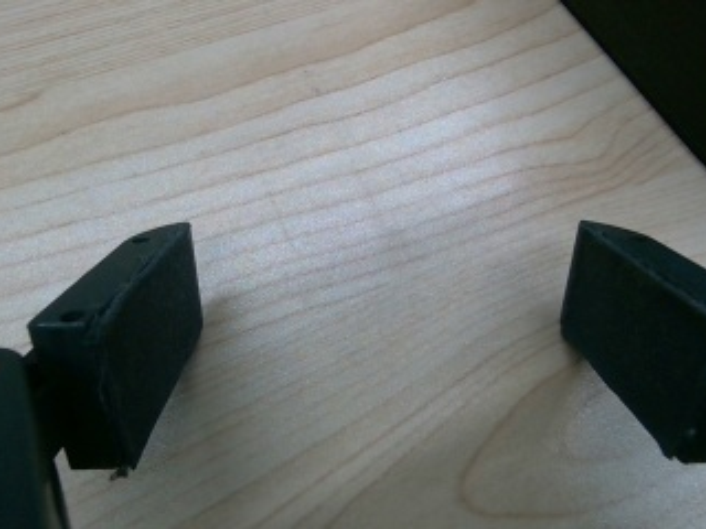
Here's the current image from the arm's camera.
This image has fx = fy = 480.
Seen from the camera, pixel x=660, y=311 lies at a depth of 69 mm.
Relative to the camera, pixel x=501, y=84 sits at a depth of 129 mm.
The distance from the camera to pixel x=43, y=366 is 62 mm.
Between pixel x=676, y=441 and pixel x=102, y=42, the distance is 161 mm.
